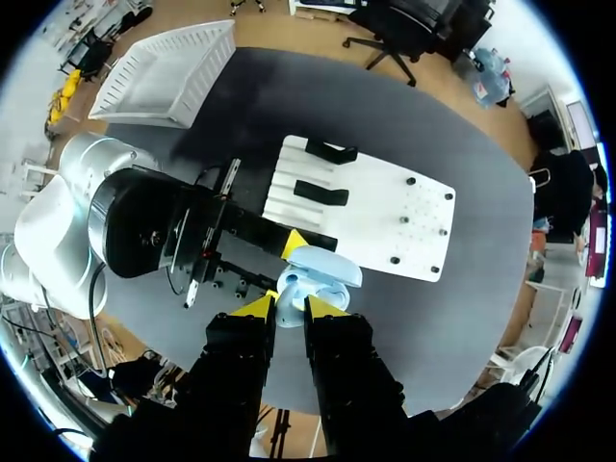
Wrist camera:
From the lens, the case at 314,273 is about 12.4 cm away.
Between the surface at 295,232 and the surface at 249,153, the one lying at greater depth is the surface at 249,153.
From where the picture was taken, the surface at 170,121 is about 25.8 cm away.
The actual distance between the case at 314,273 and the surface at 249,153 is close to 23.2 cm.
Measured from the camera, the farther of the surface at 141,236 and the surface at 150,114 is the surface at 150,114.
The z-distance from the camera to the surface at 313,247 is 12.3 cm.
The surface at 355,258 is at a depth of 27.5 cm.
